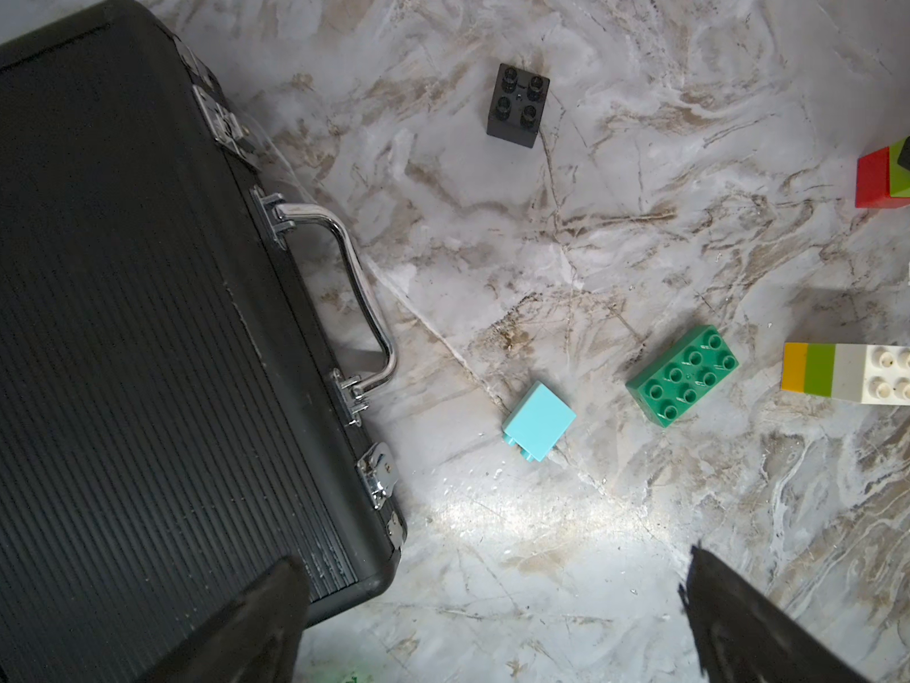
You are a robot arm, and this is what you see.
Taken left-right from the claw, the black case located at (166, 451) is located 16.1 cm left.
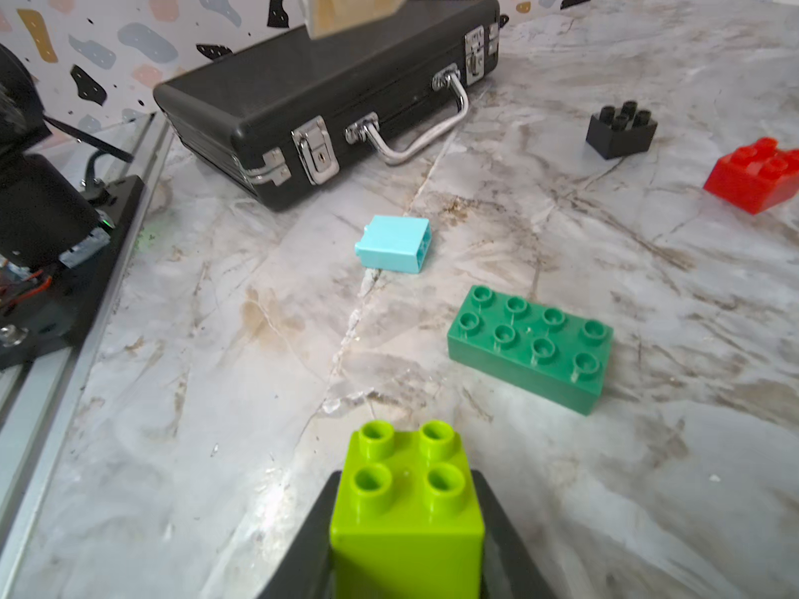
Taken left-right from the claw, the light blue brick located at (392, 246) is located 1.0 cm left.
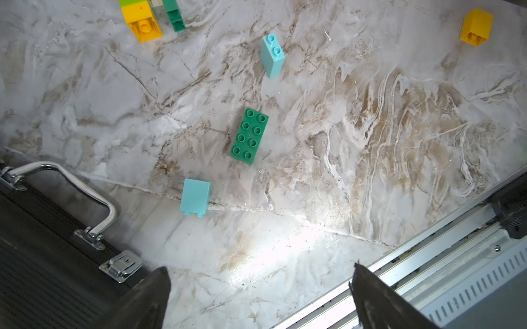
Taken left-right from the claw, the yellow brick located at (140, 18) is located 14.3 cm left.
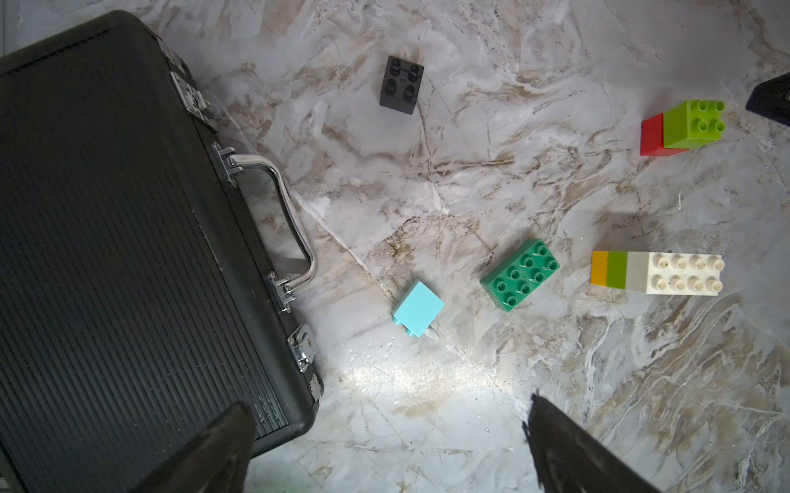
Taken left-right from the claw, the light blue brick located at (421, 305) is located 2.8 cm right.
